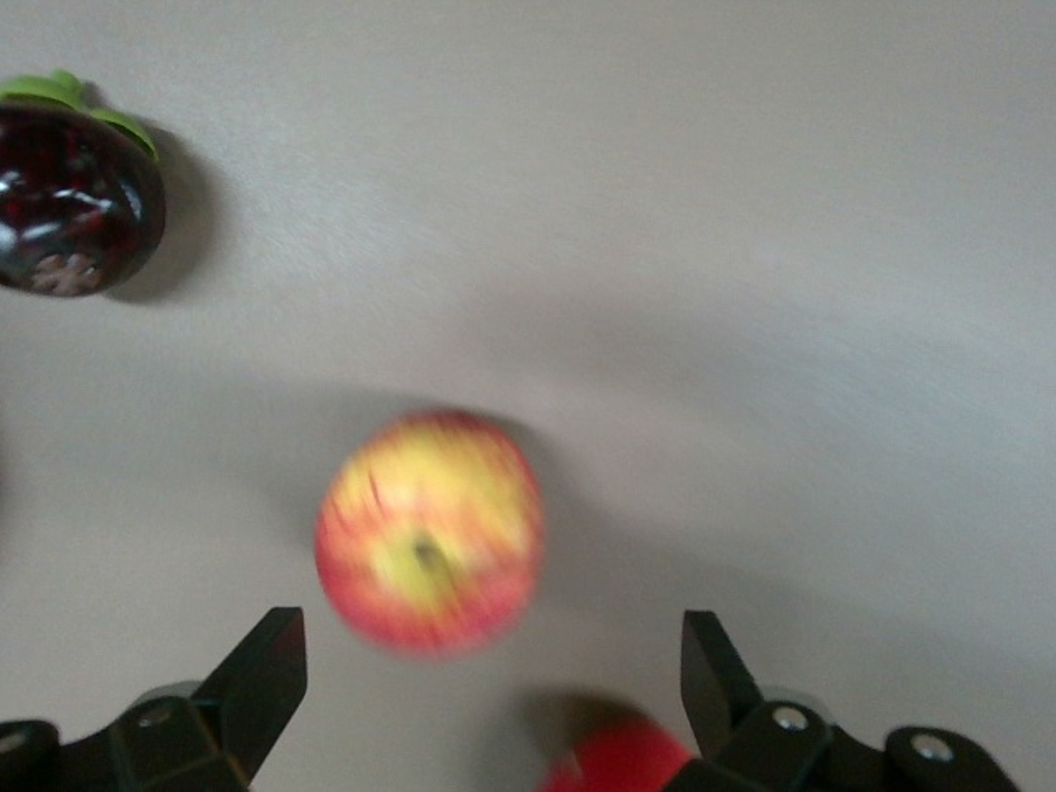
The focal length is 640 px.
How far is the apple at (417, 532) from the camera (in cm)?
18.8
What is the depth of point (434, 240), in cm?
22.6
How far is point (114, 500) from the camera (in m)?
0.241
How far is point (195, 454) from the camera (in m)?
0.239
